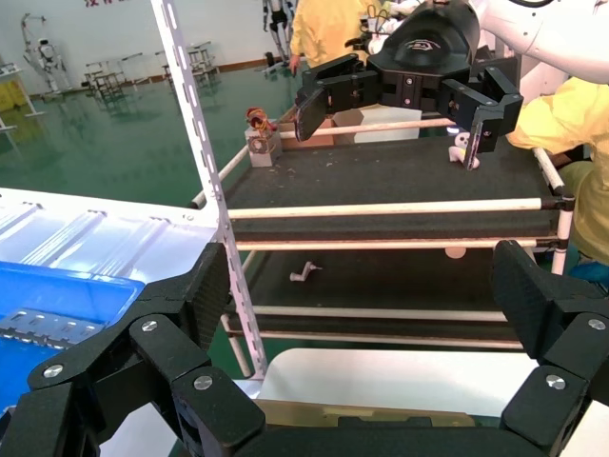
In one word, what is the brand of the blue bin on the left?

Unknown

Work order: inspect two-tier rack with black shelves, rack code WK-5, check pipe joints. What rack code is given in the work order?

WK-5

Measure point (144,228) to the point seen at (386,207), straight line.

approx 72.8 cm

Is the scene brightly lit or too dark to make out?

Brightly lit

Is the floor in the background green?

Yes, it's green

